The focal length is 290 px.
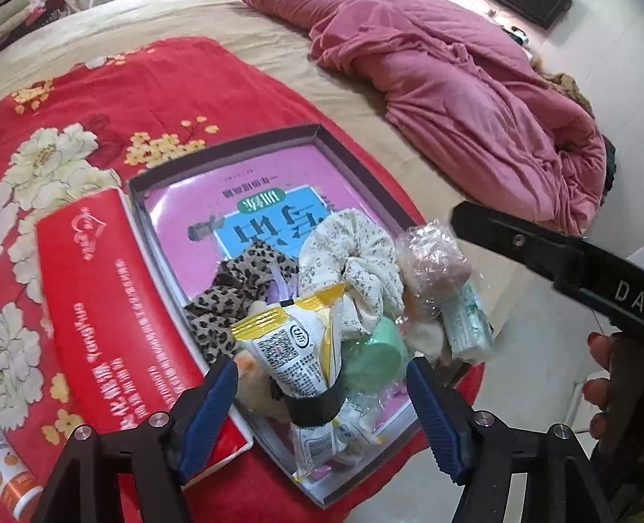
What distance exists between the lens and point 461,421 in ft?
0.23

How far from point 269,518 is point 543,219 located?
67.8 cm

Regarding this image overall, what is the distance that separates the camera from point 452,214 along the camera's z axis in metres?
0.12

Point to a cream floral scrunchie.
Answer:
(354,255)

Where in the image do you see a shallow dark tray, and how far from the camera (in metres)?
(368, 180), 0.303 metres

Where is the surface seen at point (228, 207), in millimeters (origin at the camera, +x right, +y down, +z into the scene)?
(-87, -52, 258)

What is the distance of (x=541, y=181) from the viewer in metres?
0.44

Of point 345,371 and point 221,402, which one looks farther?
point 345,371

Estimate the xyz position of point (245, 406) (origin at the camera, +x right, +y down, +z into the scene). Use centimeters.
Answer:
(-4.8, 9.0, 16.0)

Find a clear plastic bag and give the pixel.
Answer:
(433, 264)

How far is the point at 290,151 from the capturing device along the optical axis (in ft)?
1.04

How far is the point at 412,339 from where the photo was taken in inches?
8.14

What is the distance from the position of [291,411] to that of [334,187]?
0.783 feet

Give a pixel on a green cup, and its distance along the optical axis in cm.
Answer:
[377, 353], 16.8 cm

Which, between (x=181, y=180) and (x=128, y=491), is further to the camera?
(x=181, y=180)

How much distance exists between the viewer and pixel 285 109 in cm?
36.7

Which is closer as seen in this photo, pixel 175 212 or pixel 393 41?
pixel 175 212

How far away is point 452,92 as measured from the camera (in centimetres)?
35.7

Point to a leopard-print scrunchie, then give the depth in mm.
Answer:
(237,287), 192 mm

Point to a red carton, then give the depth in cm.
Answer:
(110, 320), 11.1 cm

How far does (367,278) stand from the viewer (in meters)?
0.17

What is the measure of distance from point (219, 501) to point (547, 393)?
135.1 cm

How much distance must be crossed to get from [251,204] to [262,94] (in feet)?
0.75
